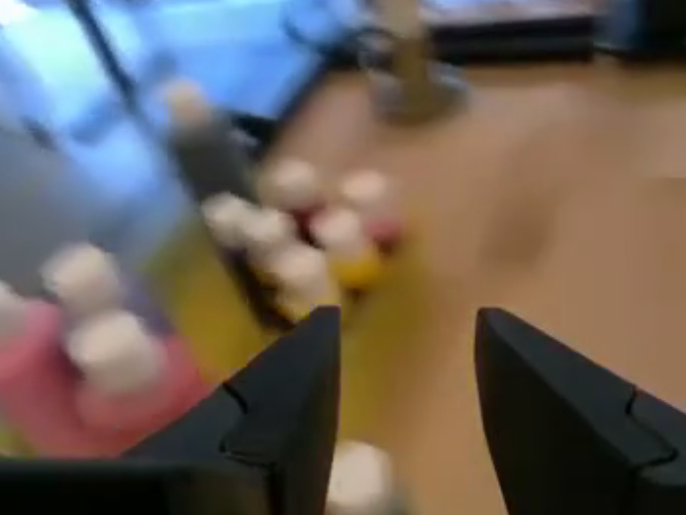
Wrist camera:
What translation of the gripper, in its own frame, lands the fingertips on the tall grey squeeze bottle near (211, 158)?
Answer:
10.1 cm to the left, then 4.9 cm down, then 31.6 cm forward
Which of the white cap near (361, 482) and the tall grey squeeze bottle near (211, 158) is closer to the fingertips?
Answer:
white cap
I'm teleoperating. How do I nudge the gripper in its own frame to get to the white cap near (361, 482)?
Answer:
0.5 cm to the left, then 12.4 cm down, then 10.2 cm forward
